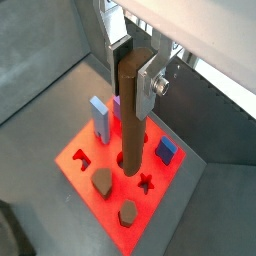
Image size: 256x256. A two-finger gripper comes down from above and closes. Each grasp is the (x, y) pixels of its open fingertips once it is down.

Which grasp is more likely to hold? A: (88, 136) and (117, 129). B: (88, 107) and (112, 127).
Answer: B

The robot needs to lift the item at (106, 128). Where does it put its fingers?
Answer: [[86, 120], [113, 113]]

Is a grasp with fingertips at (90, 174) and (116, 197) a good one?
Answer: Yes

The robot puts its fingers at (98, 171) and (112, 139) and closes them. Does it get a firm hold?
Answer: No

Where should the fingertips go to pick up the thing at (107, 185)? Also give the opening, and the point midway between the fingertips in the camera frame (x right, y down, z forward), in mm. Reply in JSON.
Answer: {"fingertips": [[88, 188], [116, 179]], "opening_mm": 62, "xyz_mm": [-48, 91, 335]}

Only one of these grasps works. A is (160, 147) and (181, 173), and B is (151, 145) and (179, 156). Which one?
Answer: B

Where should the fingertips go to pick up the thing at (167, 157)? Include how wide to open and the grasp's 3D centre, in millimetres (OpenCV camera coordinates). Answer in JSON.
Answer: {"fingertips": [[156, 138], [175, 164]], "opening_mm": 64, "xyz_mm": [98, 42, 373]}

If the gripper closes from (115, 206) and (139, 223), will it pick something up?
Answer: Yes

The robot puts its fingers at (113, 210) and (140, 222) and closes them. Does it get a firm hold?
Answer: Yes

